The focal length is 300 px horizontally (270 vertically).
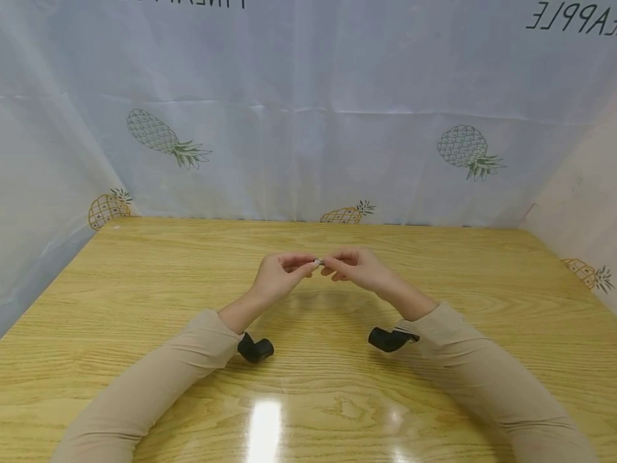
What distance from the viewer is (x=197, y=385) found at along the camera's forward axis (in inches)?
15.60

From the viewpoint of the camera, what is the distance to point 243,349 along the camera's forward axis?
38.7 cm

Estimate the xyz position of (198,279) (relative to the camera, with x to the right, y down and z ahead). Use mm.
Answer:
(-204, 99, 546)

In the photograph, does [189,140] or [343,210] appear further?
[343,210]

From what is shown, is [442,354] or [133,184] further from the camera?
[133,184]

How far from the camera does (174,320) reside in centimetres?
47.3

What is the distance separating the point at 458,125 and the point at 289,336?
0.524 meters

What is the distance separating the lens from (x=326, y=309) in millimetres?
508

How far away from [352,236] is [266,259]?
301 mm

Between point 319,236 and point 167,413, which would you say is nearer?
point 167,413

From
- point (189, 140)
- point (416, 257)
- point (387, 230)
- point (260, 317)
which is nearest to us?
point (260, 317)

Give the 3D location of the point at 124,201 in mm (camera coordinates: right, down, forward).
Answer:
(-404, -73, 644)

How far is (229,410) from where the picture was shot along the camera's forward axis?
0.376 m

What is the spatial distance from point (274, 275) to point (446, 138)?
455 mm

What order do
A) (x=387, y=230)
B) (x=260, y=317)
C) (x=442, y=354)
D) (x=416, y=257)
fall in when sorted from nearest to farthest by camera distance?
(x=442, y=354)
(x=260, y=317)
(x=416, y=257)
(x=387, y=230)

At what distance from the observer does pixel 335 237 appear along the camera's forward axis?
0.678m

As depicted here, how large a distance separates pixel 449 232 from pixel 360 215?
0.219 m

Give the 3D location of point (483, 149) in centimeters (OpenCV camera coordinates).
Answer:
(34.7, -18.0, 59.0)

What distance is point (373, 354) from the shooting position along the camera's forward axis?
450mm

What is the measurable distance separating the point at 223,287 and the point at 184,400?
0.662 feet

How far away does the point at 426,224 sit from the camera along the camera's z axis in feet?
2.383

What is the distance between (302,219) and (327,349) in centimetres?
35.2

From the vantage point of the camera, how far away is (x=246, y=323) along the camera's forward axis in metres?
0.382
